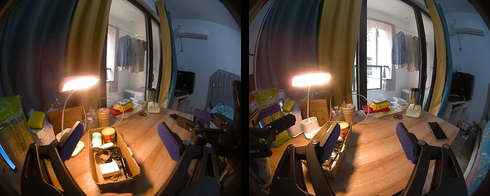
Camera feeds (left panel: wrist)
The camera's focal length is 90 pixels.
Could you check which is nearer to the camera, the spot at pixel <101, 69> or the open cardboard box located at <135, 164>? the open cardboard box located at <135, 164>
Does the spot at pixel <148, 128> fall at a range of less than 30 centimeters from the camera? no
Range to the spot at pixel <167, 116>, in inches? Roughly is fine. 25 inches
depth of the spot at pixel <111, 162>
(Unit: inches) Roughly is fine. 10 inches
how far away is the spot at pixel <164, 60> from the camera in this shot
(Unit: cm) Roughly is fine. 117 centimeters
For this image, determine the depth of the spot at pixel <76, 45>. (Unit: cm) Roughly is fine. 40 centimeters
